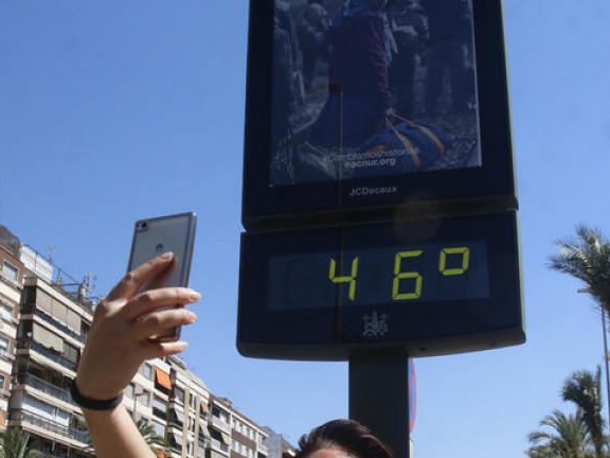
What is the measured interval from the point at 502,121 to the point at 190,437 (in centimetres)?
7308

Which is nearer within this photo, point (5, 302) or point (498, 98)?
point (498, 98)

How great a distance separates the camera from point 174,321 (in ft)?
4.75

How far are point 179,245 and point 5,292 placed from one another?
52227mm

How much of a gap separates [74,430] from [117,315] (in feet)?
197

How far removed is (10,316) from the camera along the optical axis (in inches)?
2027

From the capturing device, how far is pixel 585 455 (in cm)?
4044

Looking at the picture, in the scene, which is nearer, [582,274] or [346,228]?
[346,228]

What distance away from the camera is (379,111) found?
586cm

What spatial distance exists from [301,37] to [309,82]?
401mm

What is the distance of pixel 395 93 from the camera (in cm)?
590

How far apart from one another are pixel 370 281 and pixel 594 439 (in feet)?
106

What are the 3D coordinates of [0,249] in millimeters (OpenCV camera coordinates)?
(-17432, 1182, 50709)

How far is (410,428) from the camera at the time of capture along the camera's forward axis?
18.2ft

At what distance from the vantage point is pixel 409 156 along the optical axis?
573 centimetres

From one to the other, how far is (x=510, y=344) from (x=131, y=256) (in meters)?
3.67

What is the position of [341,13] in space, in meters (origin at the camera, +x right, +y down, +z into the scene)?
(0.26, -1.52, 6.27)

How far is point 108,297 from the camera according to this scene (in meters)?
1.57

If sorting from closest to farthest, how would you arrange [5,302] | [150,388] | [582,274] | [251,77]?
[251,77] < [582,274] < [5,302] < [150,388]

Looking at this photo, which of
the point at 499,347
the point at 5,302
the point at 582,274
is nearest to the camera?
the point at 499,347

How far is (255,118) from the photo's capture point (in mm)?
6237

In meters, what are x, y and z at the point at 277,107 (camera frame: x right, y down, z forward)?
(-0.19, -0.85, 6.22)
